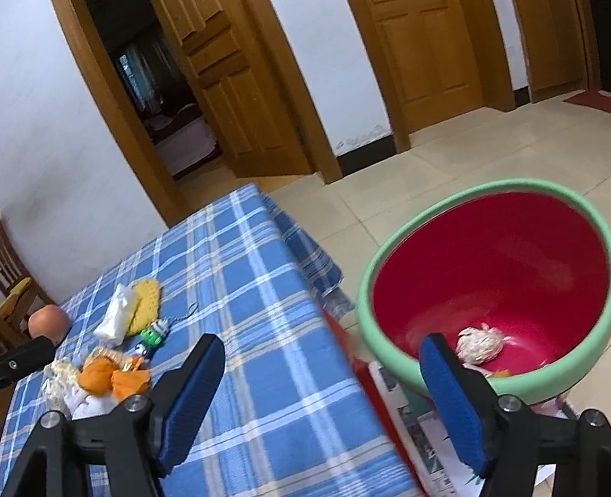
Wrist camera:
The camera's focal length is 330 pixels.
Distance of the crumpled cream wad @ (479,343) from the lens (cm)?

39.7 centimetres

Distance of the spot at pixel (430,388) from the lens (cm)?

9.8 centimetres

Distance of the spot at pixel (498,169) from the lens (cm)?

128.4 centimetres

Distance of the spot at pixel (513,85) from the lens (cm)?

165.2 centimetres

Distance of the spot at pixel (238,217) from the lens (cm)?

45.9 centimetres

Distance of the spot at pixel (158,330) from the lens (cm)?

30.5 centimetres

